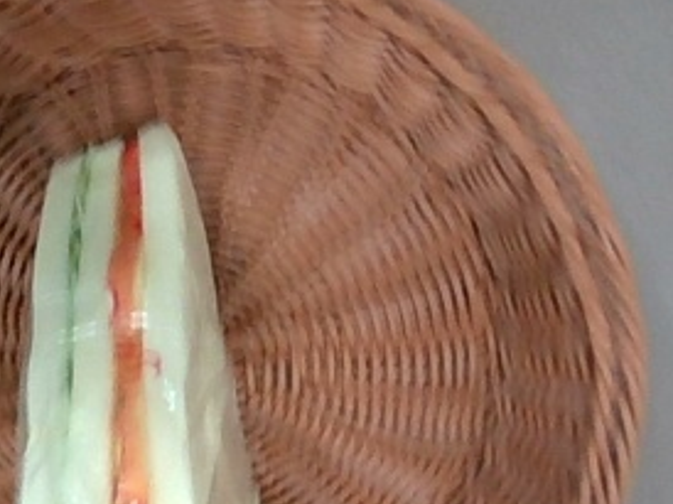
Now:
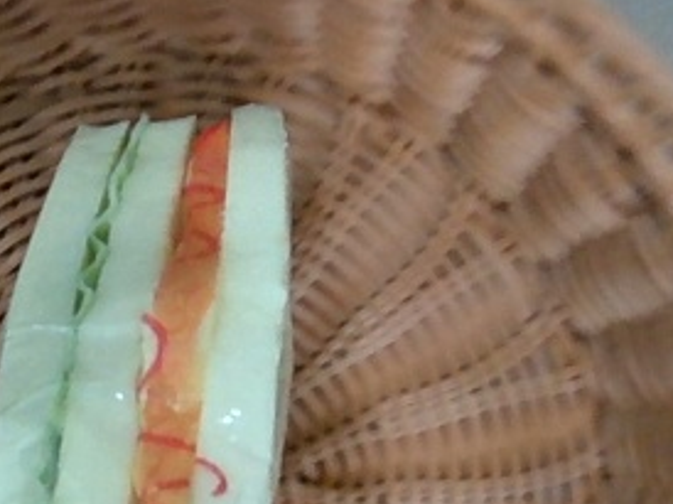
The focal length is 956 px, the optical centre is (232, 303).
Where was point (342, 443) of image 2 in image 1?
[304, 294]
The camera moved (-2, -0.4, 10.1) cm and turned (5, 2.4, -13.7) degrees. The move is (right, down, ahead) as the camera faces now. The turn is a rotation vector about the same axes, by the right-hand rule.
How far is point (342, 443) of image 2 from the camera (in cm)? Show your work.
Match in image 1: (304, 294)
Lens distortion: small
With the camera's turn undone = (304, 294) rotated by (-5, -2.4, 13.7) degrees = (255, 389)
Shift in x = 255 - 342 = -87 px
Pixels from centre = 255 - 232 = 23 px
Depth = (focal length * move right - pixels from centre * move ahead) / shift = (956 * (-2) - 23 * 10.1) / (-87) = (-1912 - 232.3) / (-87) = -2144.3 / (-87) = 24.6 cm
